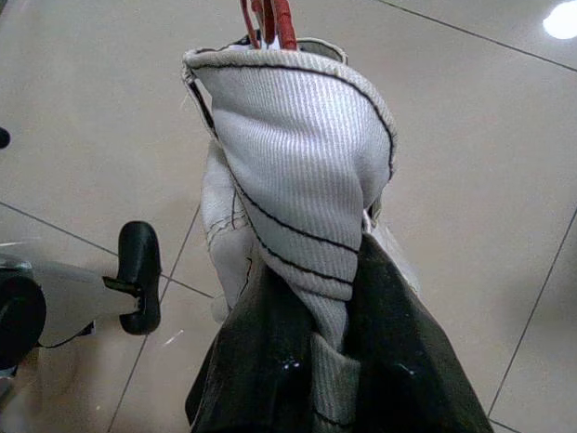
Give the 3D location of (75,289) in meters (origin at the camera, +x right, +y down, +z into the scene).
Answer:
(-0.254, 0.087, 0.444)

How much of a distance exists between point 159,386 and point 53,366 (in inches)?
7.83

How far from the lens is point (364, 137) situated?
0.06 metres

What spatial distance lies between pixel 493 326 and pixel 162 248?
579mm

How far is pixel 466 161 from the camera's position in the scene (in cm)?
62.3

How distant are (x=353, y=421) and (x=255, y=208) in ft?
0.13

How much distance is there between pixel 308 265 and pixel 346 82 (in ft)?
0.10

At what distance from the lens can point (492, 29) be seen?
2.038 feet

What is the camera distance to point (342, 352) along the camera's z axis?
2.45 inches

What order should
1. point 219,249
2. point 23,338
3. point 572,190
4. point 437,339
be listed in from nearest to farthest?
point 437,339 < point 219,249 < point 23,338 < point 572,190

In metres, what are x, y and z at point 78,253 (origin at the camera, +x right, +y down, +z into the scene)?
(-0.382, 0.067, 0.678)

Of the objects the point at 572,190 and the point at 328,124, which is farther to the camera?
the point at 572,190

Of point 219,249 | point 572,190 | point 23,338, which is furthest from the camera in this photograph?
point 572,190

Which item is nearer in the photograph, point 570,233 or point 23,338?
point 23,338

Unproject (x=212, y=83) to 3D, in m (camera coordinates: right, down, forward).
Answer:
(-0.014, -0.025, 0.071)

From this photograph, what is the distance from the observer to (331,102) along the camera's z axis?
0.197 ft

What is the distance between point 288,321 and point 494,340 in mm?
685

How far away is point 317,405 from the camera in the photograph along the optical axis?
0.06 meters

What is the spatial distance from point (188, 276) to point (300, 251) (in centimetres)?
62.1

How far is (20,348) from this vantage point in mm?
350

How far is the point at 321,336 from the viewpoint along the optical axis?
0.06m

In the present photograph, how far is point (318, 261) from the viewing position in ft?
0.20

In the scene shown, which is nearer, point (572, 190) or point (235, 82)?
point (235, 82)
